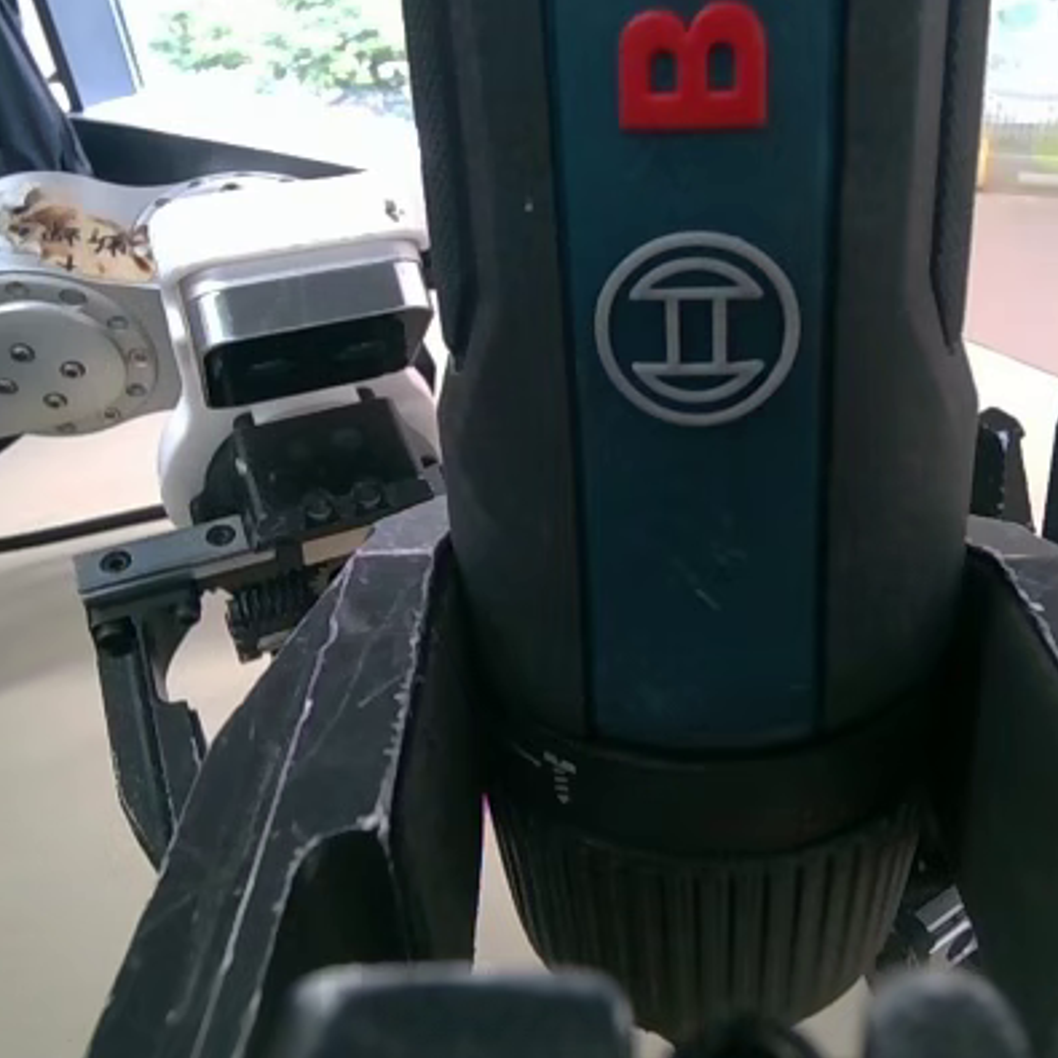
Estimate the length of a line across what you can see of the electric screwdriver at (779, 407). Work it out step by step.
True size ~ 3.5 cm
Edges: (440, 407), (973, 407)
Size in the image = 973 - 440 = 533 px
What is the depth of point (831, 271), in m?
0.06
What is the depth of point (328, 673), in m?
0.07
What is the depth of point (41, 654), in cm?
30.0
